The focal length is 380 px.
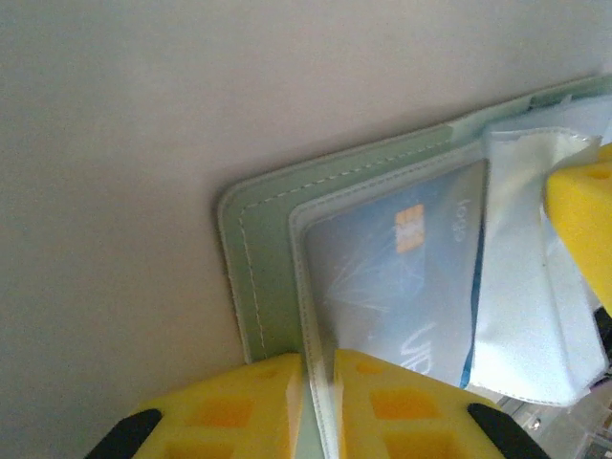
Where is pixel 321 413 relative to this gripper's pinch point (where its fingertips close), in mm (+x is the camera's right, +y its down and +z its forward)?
(3, 14, 6)

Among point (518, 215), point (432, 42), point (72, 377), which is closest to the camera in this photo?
point (72, 377)

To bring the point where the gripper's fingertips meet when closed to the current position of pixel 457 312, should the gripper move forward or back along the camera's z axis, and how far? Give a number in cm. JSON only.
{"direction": "forward", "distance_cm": 2.6}

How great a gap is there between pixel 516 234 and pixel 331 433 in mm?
80

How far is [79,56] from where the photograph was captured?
0.152ft

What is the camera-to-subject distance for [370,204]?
8.3 centimetres

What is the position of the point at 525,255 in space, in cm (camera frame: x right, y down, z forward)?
(6.8, 0.8, 11.6)

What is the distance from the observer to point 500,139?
101 mm

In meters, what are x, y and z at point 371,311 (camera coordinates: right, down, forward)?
(0.016, 0.021, 0.095)

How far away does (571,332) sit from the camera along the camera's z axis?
0.402 feet

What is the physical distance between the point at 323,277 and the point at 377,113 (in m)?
0.037

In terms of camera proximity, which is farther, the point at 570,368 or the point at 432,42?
the point at 570,368

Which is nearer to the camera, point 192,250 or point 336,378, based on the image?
point 192,250

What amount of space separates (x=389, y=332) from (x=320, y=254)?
0.123ft

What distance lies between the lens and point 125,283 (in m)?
0.061

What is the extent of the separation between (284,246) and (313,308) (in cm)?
1.8

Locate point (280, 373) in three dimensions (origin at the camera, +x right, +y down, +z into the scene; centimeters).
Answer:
(-0.5, 3.0, 7.7)

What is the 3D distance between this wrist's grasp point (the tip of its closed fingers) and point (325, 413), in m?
0.017

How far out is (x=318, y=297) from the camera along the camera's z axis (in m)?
0.084

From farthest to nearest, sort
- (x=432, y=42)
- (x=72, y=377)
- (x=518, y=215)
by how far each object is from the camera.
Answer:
(x=518, y=215)
(x=432, y=42)
(x=72, y=377)

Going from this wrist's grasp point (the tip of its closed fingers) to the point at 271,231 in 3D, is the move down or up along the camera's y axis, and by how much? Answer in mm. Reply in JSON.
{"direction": "up", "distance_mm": 34}

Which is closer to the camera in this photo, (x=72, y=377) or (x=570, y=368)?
(x=72, y=377)

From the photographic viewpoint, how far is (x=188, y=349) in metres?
0.073

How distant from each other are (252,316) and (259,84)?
0.145 feet

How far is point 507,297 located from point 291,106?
98 millimetres

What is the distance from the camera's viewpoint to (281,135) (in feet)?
0.222

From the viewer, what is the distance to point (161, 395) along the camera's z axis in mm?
73
